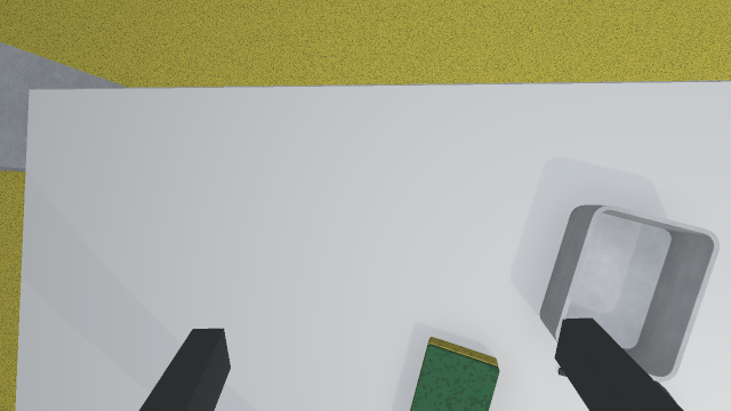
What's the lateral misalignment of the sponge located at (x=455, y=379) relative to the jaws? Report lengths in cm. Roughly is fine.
For the sponge located at (x=455, y=379): 9 centimeters right.

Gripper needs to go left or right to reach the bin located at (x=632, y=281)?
From what I can see, right.

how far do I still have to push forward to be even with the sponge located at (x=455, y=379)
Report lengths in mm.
202 millimeters from the fingertips.

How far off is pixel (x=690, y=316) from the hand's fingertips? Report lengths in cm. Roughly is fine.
It's 32 centimeters.

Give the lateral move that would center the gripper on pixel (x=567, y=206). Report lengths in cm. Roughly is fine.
20 centimeters right.

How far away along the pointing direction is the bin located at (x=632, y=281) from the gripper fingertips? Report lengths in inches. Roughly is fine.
9 inches.

